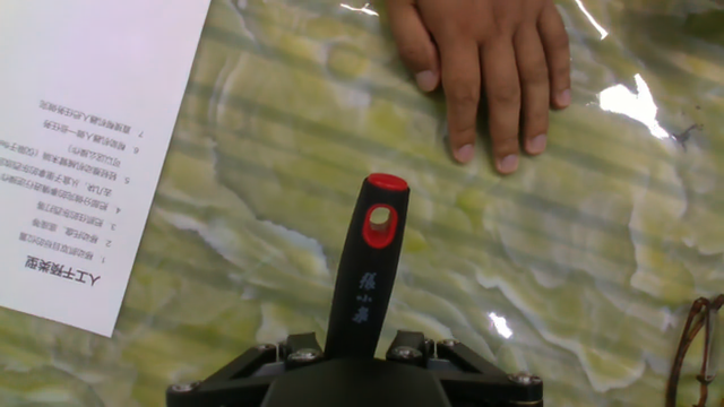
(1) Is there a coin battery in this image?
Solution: Nope
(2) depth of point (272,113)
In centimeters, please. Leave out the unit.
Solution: 35.3
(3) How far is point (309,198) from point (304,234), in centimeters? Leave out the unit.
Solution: 2.5
